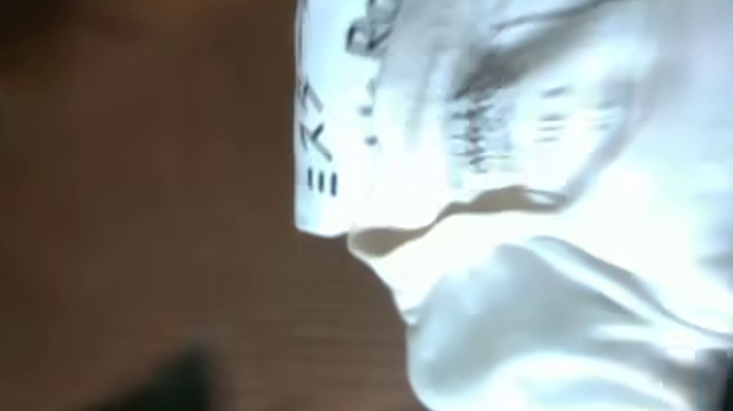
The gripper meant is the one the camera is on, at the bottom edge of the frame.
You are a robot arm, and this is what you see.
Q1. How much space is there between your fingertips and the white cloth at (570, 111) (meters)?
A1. 0.092m

